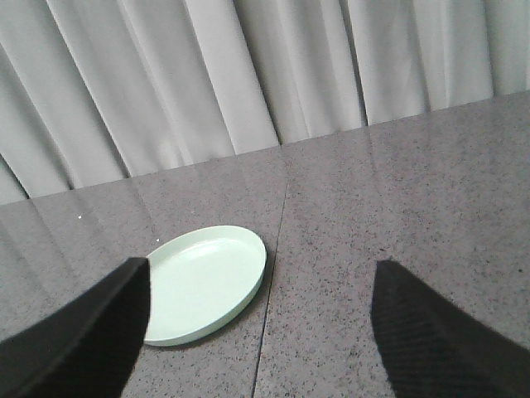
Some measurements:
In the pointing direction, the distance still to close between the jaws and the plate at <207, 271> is 0.33 m.
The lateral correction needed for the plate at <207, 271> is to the left.
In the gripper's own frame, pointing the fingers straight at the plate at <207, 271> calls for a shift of 0.07 m left and 0.21 m down.
